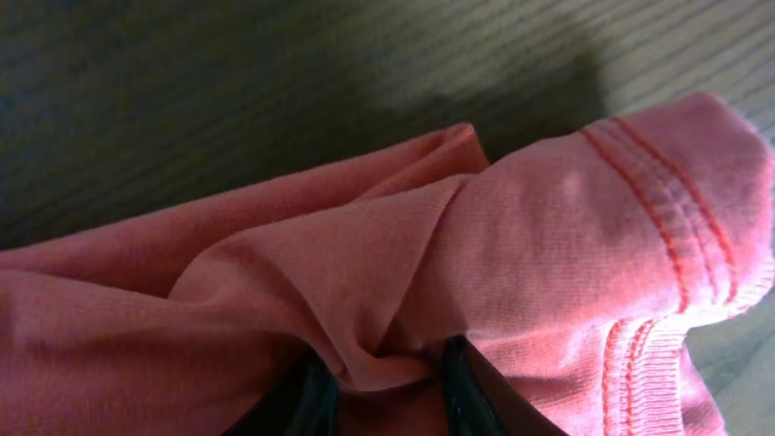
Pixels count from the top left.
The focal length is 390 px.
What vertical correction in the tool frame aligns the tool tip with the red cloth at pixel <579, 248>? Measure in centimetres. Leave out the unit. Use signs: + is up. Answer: 3.6
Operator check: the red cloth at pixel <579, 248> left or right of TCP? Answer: right
